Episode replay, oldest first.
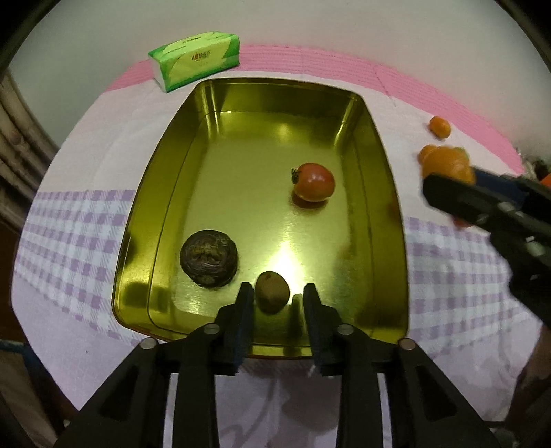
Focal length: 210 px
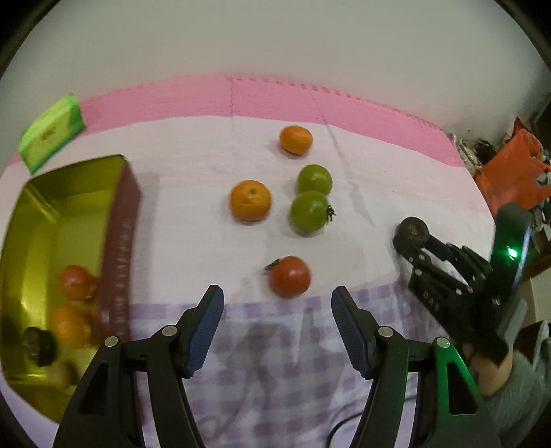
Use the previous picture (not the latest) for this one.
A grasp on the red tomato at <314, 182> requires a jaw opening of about 3.3 cm.
